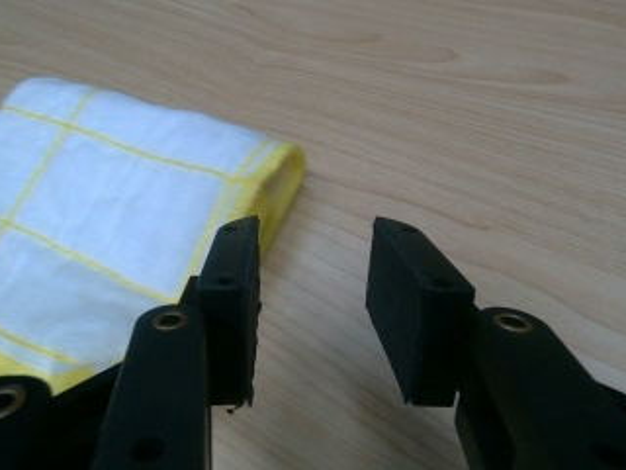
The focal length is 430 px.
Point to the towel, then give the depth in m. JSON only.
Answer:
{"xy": [75, 214], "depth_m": 0.150}

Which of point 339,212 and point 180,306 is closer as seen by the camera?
point 180,306

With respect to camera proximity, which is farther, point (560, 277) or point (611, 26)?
point (611, 26)

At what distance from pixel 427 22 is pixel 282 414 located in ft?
0.705

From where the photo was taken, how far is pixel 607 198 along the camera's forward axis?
165mm

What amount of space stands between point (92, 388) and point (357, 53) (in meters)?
0.212

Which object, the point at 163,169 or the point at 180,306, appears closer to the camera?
the point at 180,306

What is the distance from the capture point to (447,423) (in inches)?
4.96

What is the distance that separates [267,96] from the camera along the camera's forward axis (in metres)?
0.215

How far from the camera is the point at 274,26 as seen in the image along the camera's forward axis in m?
0.251

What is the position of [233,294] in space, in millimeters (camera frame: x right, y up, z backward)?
(-14, -10, -72)

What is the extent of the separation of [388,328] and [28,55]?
29.5 centimetres

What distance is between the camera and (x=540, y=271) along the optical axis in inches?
5.95

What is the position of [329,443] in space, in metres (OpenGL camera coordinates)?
(0.005, -0.061, -0.124)

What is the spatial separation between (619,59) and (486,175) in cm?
9.6

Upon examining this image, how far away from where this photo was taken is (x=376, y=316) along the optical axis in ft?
0.333

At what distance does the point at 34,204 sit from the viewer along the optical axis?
0.154 meters

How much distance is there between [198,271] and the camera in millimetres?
125
